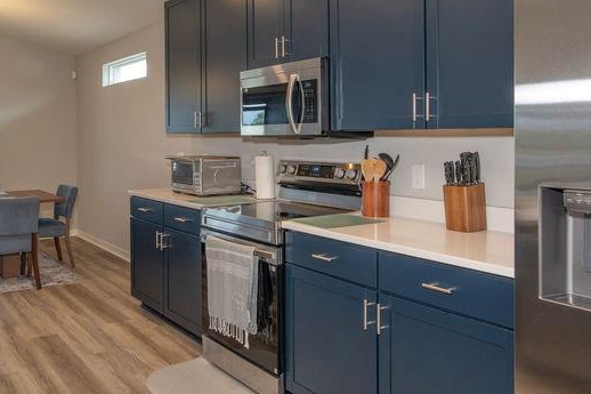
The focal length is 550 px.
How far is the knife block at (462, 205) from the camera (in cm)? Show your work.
Opposite edges: (464, 184), (464, 232)
Real size ≈ 21.5 cm
Size in pixels = 232 - 184 = 48 px
Depth = focal length × real size / size in pixels = 550 × 21.5 / 48 = 246.4 cm
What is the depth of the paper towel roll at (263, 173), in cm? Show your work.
Opposite edges: (264, 152), (265, 200)
Real size ≈ 32.0 cm
Size in pixels = √((265 - 264)² + (200 - 152)²) = 48 px
Depth = focal length × real size / size in pixels = 550 × 32.0 / 48 = 366.7 cm
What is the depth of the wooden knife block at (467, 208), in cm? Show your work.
Opposite edges: (464, 184), (464, 232)
Real size ≈ 21.5 cm
Size in pixels = 232 - 184 = 48 px
Depth = focal length × real size / size in pixels = 550 × 21.5 / 48 = 246.4 cm
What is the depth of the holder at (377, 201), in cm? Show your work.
Opposite edges: (375, 181), (375, 218)
Real size ≈ 20.4 cm
Size in pixels = 218 - 181 = 37 px
Depth = focal length × real size / size in pixels = 550 × 20.4 / 37 = 303.2 cm
